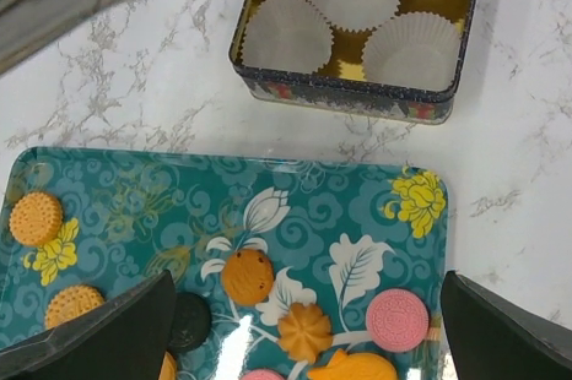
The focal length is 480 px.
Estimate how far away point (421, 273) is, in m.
0.352
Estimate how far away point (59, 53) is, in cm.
46.1
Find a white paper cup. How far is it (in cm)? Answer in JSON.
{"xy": [413, 52], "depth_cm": 37.8}
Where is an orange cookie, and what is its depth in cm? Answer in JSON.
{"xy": [248, 278], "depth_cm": 36.9}
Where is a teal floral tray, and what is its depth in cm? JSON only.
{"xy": [346, 233], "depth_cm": 36.8}
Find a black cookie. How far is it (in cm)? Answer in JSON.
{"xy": [192, 325], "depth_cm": 36.3}
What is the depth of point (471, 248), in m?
0.353
